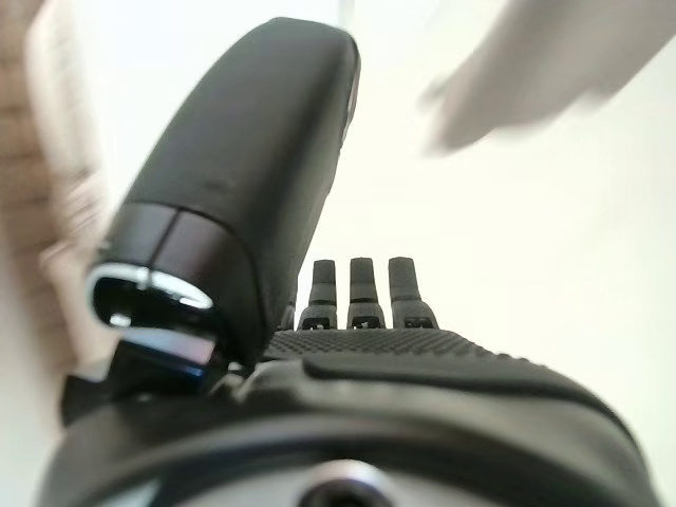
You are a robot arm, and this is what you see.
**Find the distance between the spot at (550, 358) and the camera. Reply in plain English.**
The spot at (550, 358) lies at roughly 26.0 cm from the camera.

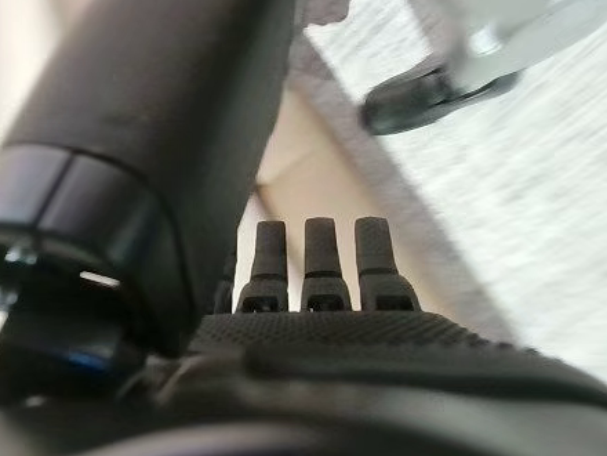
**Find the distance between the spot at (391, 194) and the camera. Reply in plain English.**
The spot at (391, 194) lies at roughly 70.8 cm from the camera.

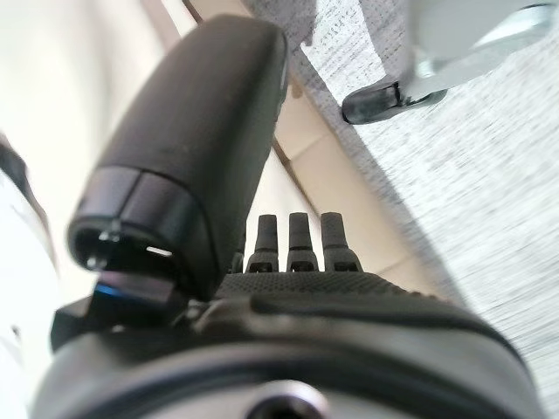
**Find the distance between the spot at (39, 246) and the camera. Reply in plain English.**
The spot at (39, 246) lies at roughly 29.4 cm from the camera.

